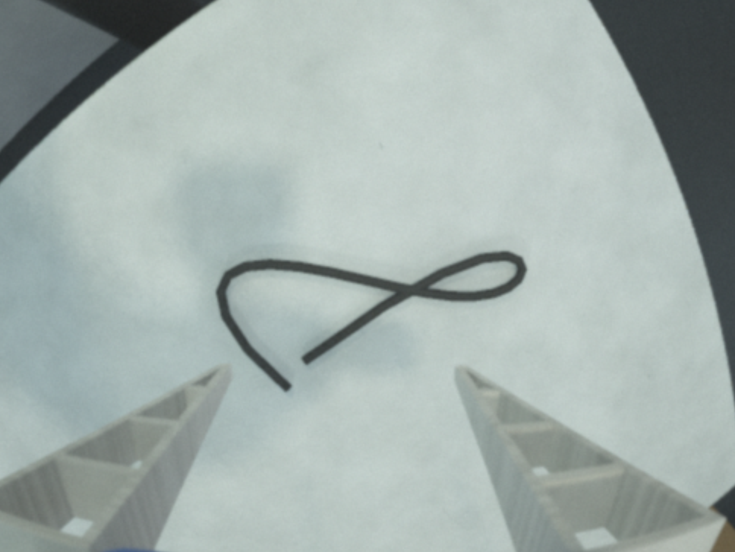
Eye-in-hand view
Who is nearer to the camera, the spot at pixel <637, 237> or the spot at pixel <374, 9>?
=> The spot at pixel <374, 9>
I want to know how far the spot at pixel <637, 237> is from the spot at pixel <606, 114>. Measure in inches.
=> ~2.9 inches
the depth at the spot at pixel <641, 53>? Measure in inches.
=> ~31.4 inches
